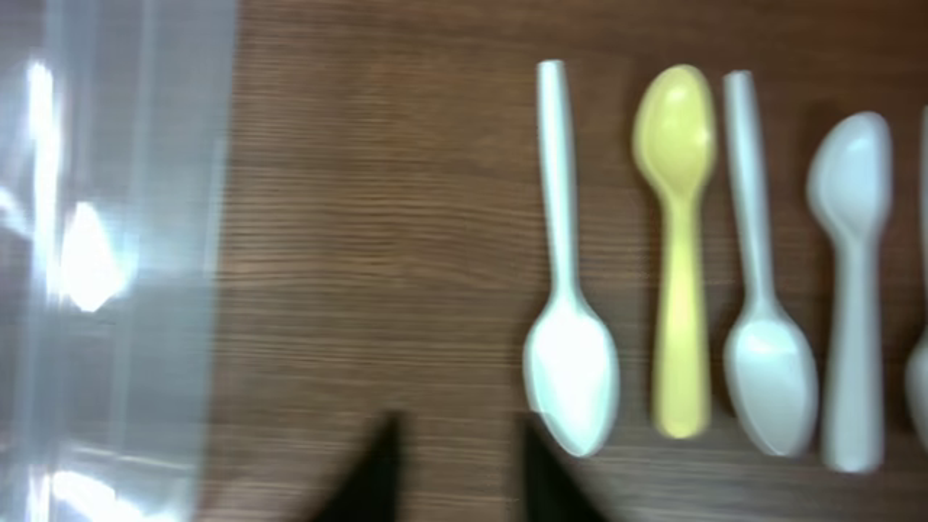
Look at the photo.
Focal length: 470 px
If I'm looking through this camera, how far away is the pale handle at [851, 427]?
Depth: 20.9 centimetres.
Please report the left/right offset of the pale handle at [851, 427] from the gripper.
Roughly 17.6 centimetres to the right.
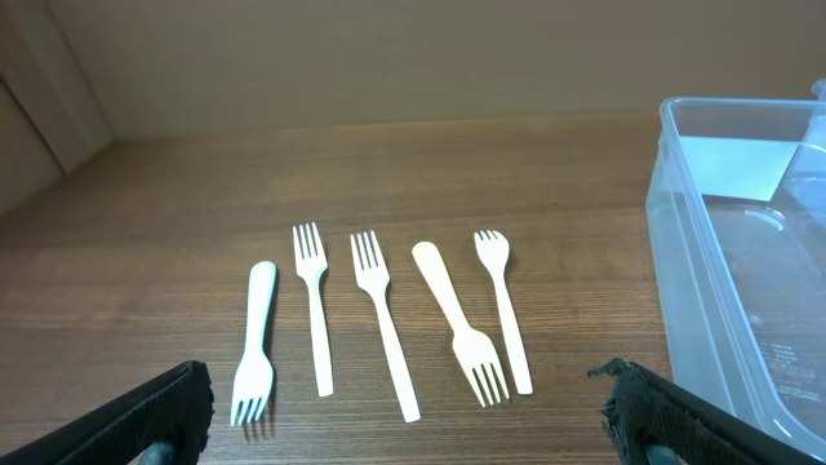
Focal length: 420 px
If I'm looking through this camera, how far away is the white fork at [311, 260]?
Depth: 37.6 centimetres.
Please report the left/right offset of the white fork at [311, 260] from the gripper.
Roughly 9.2 centimetres to the left.
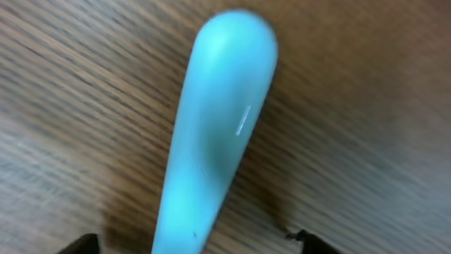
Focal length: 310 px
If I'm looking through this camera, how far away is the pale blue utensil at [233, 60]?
Depth: 8.6 centimetres.
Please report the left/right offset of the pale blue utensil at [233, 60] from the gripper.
Roughly 0.9 centimetres to the right.
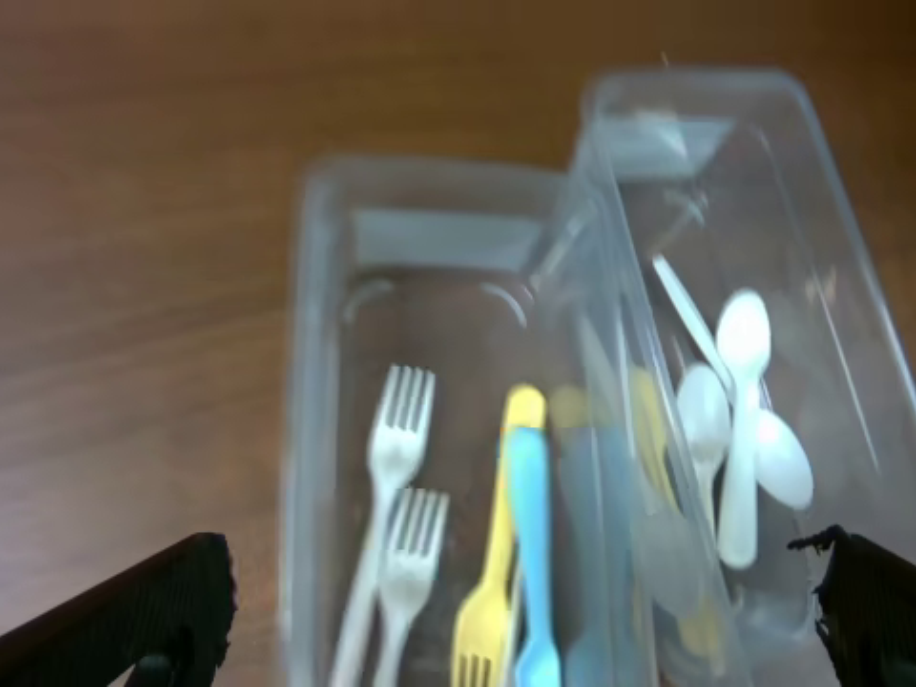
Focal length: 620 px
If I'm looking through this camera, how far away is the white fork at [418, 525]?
Depth: 31.3 centimetres.
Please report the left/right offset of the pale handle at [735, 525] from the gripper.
Roughly 11.4 centimetres to the right.
